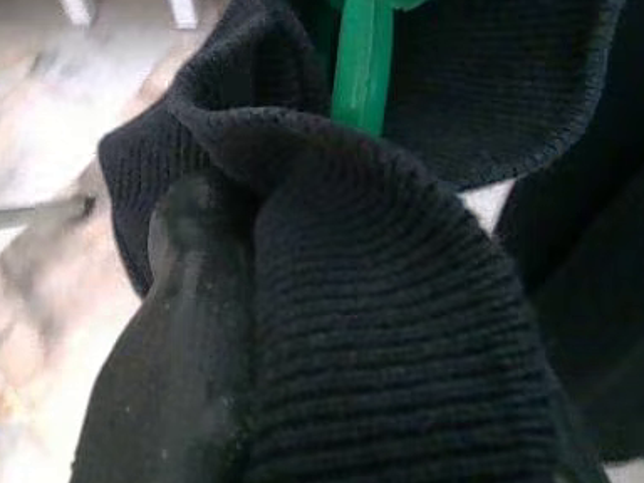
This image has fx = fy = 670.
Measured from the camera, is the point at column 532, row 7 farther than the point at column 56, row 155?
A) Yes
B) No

B) No

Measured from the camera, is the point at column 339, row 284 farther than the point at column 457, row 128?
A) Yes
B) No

B) No

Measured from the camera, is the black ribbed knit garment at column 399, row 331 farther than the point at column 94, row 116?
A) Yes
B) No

B) No

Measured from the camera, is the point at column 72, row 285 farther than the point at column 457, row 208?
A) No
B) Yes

B) Yes

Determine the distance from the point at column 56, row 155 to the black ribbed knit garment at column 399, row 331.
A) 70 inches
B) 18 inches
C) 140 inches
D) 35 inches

D) 35 inches

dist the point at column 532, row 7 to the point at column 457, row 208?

1 inch

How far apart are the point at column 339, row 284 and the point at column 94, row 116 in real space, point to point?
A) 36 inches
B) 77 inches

A) 36 inches

